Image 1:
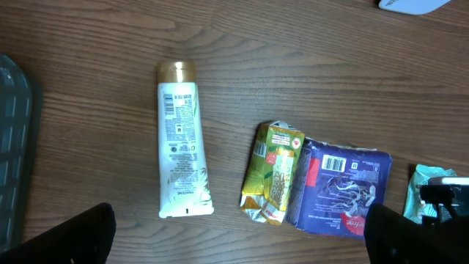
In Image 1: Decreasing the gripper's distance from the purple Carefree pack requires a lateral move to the right.
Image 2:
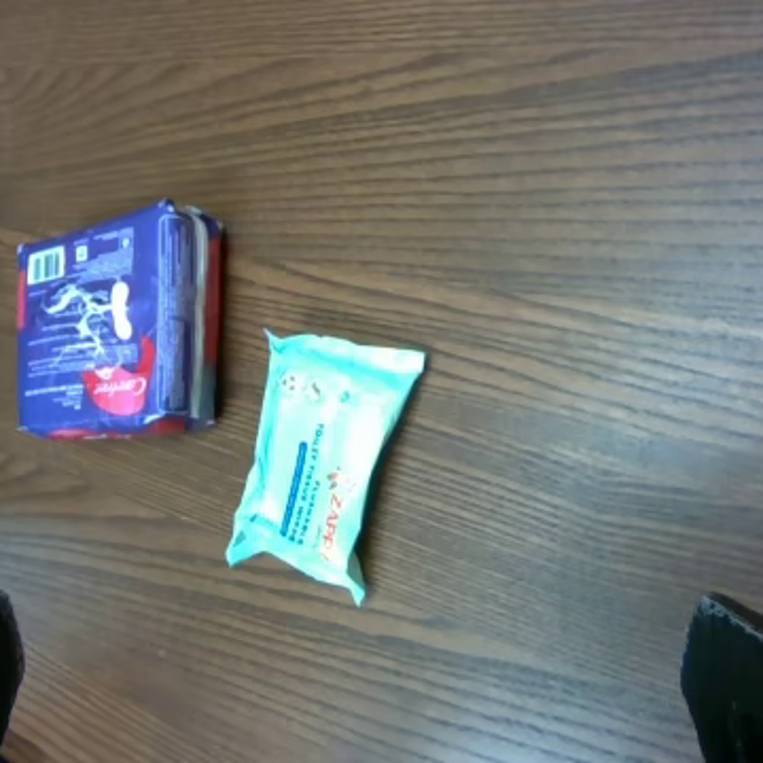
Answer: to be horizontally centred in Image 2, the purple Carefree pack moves right.
